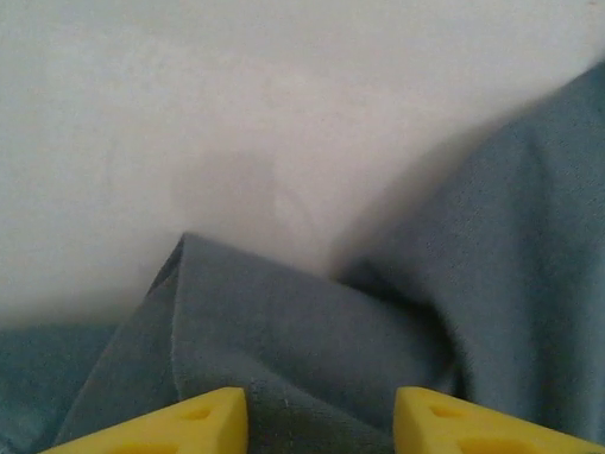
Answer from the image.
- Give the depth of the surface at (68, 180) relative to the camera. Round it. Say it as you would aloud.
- Five inches
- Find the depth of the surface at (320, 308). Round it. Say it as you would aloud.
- Five inches
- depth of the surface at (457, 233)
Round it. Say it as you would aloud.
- Five inches
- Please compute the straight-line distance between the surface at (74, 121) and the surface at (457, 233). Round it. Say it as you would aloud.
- Four inches
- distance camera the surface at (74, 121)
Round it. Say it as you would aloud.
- Five inches
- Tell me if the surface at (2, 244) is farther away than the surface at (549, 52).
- No
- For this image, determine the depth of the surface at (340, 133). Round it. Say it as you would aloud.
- Six inches
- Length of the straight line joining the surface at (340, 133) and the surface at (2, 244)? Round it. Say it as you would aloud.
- Four inches
